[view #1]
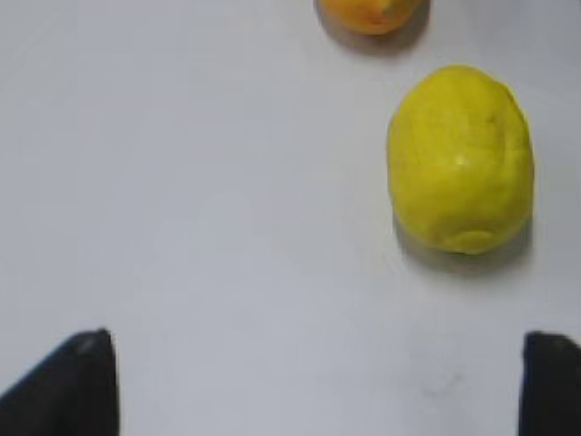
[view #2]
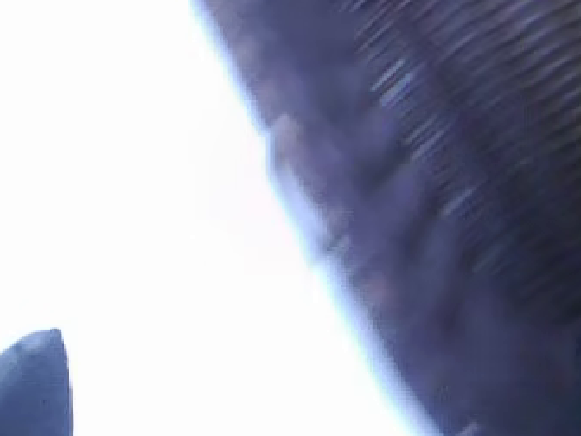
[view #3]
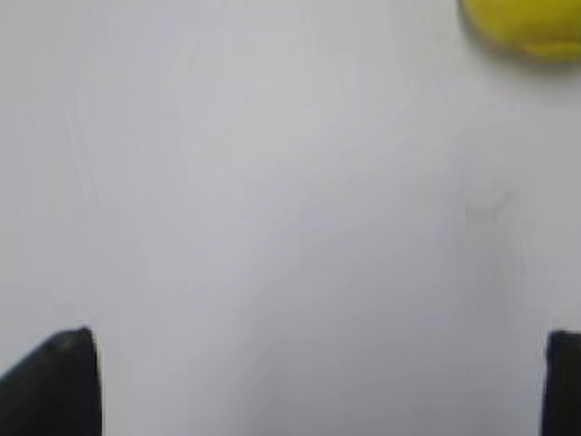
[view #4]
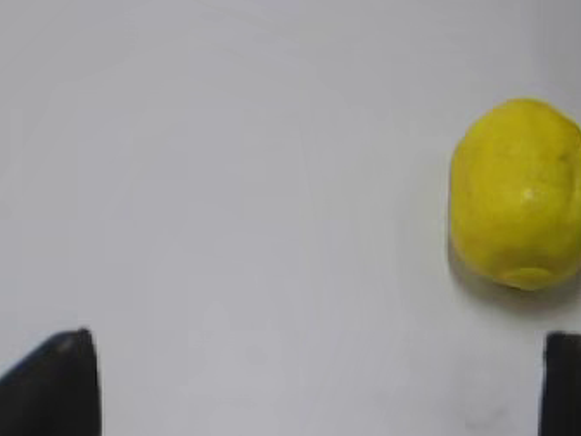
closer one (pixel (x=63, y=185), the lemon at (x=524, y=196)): the lemon at (x=524, y=196)
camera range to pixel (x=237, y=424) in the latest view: 36cm
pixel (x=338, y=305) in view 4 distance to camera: 39cm
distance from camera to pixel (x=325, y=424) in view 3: 29cm
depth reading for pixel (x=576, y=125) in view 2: 26cm
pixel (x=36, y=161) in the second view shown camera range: 29cm
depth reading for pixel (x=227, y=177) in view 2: 28cm
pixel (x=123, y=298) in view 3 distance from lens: 30cm
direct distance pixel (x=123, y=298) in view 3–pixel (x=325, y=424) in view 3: 8cm
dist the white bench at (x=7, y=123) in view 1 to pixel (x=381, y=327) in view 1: 23cm
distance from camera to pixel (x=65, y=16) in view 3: 31cm
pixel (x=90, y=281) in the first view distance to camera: 40cm
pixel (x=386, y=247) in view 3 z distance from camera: 29cm
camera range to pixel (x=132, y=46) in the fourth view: 48cm
